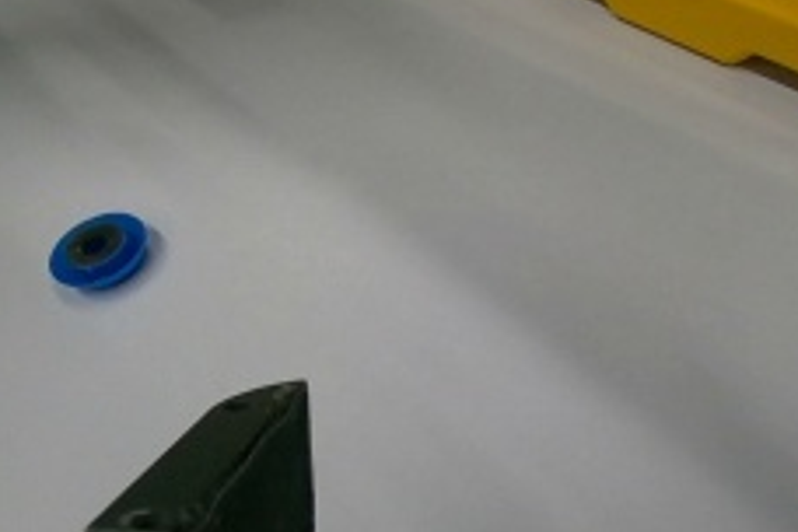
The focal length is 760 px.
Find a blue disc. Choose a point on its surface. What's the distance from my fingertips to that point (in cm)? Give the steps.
Where the fingertips would meet: at (559, 415), depth ≈ 11.2 cm
Blue disc: at (99, 250), depth ≈ 22.7 cm
Forward = object depth - fingertip depth = 22.7 - 11.2 = 11.5 cm
Right of the fingertips ≈ -12.8 cm
Down from the fingertips ≈ -4.3 cm
Total distance = sqrt(forward^2 + right^2 + down^2) = sqrt(11.5^2 + (-12.8)^2 + (-4.3)^2) = 17.7 cm
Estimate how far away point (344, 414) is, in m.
0.192
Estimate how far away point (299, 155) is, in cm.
24.9
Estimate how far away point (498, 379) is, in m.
0.192
